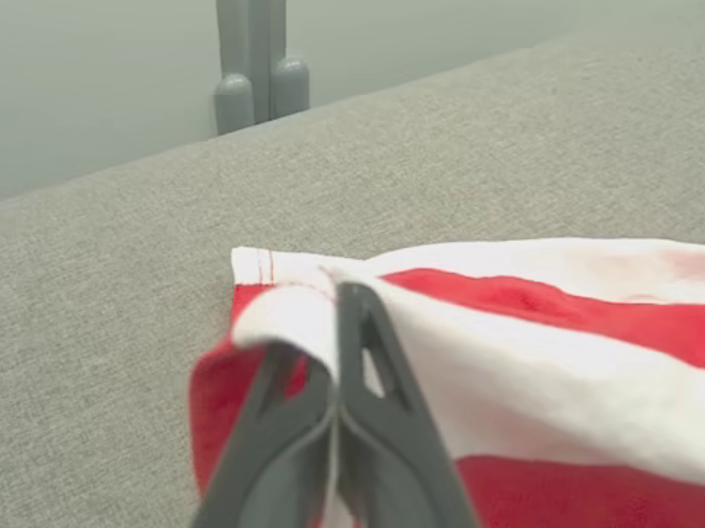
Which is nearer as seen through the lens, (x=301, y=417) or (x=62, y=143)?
(x=301, y=417)

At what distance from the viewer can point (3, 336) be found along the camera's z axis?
0.28m

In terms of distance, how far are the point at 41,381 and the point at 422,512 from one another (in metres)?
0.23

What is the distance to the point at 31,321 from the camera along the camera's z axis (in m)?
0.28

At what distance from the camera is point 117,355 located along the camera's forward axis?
0.27m

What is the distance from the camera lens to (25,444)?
24.0 centimetres

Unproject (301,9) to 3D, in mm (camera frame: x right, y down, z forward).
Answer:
(-51, -252, 703)

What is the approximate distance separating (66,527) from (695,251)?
271mm

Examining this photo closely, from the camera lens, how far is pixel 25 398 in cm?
25.4

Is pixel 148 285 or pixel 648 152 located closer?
pixel 148 285

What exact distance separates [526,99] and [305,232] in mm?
190

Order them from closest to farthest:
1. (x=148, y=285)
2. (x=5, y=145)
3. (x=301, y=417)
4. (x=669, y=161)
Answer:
(x=301, y=417) < (x=148, y=285) < (x=669, y=161) < (x=5, y=145)

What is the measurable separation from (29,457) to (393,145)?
24.8 centimetres

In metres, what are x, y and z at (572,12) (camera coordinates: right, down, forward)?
(0.264, -0.304, 0.879)

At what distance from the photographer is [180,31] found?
635mm

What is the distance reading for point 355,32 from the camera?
749mm

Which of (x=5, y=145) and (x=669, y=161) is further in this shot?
(x=5, y=145)

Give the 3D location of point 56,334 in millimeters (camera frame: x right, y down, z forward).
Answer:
(-119, 28, 278)

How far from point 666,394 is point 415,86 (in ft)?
1.24

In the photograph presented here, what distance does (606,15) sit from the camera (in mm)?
913

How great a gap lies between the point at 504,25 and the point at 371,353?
826mm

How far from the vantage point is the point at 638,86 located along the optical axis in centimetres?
46.2

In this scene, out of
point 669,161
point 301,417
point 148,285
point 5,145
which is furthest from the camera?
point 5,145
